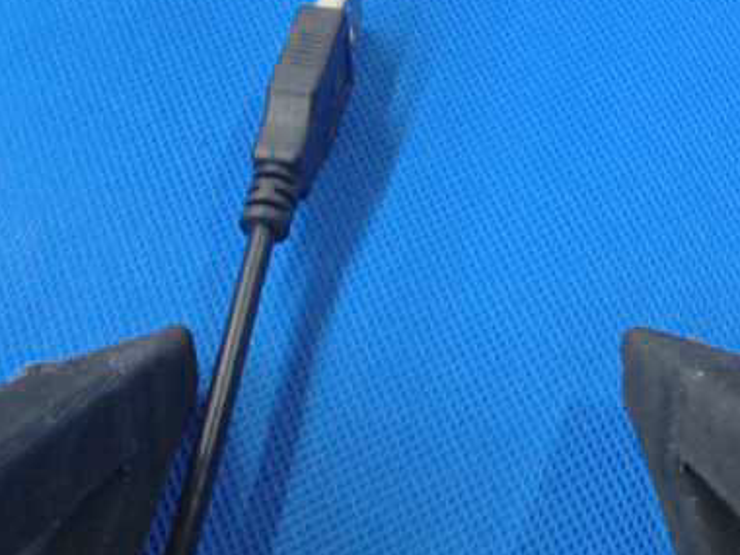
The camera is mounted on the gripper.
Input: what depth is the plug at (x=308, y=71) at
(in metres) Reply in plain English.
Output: The distance from the camera to the plug at (x=308, y=71) is 0.164 metres.
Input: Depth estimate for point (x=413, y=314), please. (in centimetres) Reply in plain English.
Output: Measured from the camera, point (x=413, y=314) is 16.4 centimetres away.
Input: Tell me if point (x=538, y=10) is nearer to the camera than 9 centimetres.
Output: No.
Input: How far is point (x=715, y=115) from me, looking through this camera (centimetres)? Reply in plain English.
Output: The estimated depth of point (x=715, y=115) from the camera is 18.2 centimetres.
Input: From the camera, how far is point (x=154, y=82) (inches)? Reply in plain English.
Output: Seen from the camera, point (x=154, y=82) lies at a depth of 7.2 inches.
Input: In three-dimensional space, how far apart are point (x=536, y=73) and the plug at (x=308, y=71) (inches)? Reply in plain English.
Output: The estimated distance from the plug at (x=308, y=71) to point (x=536, y=73) is 1.5 inches.
